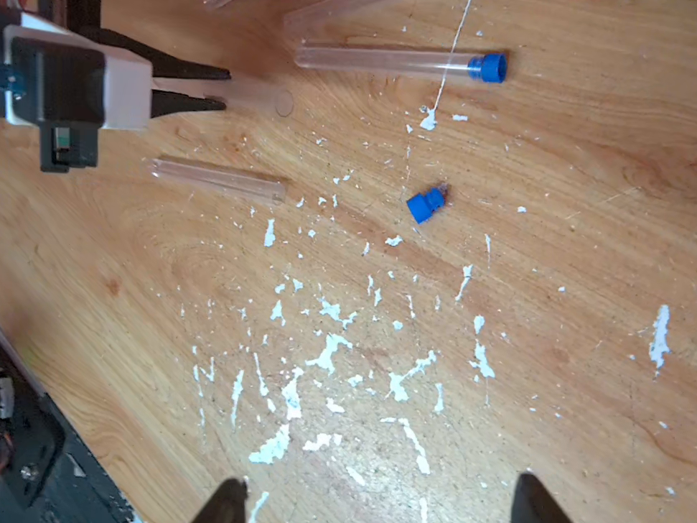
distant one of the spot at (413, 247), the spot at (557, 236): The spot at (413, 247).
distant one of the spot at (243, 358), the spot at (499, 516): The spot at (243, 358).
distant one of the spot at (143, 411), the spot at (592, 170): The spot at (143, 411).
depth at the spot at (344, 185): 33.6 cm.
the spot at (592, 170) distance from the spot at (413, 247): 11.2 cm.
